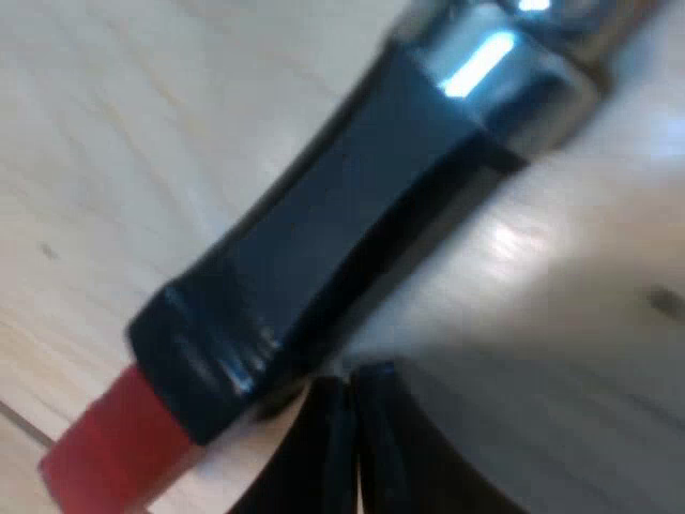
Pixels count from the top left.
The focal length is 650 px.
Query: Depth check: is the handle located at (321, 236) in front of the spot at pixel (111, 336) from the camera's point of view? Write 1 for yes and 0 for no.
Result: 1
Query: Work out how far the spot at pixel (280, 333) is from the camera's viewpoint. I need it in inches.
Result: 4.0 inches
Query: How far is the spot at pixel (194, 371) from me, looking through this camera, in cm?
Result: 10.7 centimetres
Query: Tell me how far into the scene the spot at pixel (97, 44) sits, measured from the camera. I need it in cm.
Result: 13.9 centimetres
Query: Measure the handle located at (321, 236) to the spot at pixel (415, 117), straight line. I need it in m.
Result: 0.023 metres
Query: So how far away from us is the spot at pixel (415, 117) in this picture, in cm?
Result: 8.4 centimetres
